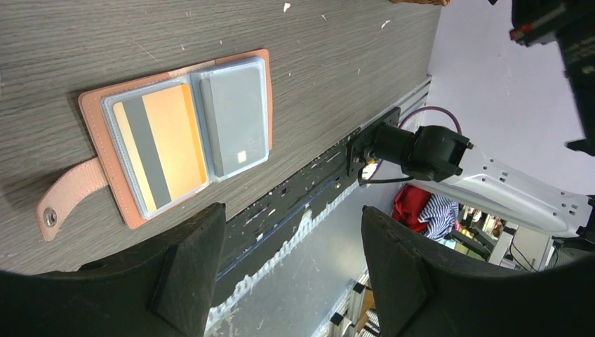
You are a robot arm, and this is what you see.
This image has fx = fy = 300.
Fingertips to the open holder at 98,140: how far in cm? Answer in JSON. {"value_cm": 12.9}
